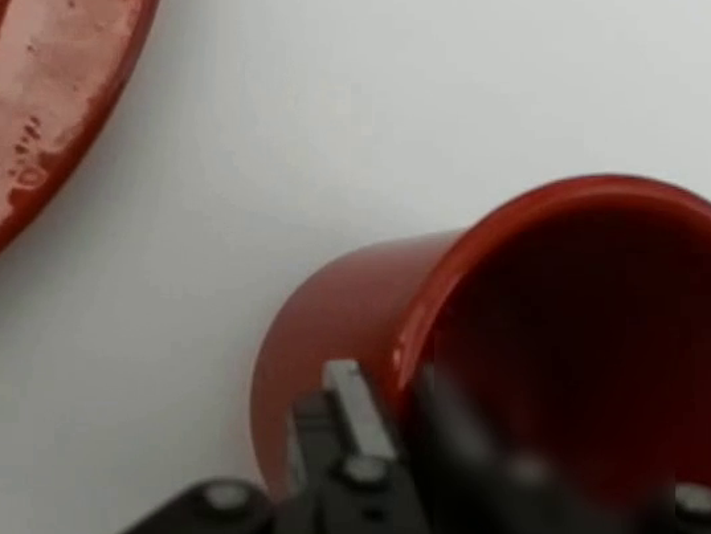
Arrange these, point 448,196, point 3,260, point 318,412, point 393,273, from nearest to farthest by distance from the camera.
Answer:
point 318,412
point 393,273
point 3,260
point 448,196

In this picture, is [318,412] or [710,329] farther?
[710,329]

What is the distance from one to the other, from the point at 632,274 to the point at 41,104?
142 mm

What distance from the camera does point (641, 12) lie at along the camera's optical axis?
0.278 metres

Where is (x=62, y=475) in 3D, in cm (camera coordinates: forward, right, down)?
(25.1, -7.9, 5.6)

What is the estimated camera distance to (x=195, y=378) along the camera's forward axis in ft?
0.843

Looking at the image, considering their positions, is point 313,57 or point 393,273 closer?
point 393,273

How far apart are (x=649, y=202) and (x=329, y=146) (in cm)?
10.0

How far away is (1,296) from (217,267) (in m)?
0.058

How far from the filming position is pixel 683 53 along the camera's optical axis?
0.918 feet

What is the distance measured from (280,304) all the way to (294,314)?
2.5cm

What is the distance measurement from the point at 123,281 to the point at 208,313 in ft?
0.079

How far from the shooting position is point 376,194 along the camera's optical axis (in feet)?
0.870

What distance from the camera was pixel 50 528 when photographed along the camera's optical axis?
250 mm

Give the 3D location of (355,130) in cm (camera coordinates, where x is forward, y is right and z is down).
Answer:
(26.4, -0.1, -3.6)

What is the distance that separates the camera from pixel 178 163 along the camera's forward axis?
25.5 centimetres

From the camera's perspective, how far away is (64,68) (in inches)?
9.25

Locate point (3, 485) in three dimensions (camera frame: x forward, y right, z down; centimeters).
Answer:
(24.8, -9.4, 5.9)

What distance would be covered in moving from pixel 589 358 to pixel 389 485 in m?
0.132

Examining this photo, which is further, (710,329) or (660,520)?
(710,329)

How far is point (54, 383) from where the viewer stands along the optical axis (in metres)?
0.250

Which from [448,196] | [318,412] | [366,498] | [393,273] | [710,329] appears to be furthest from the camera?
[448,196]

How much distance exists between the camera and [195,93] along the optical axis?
256 mm
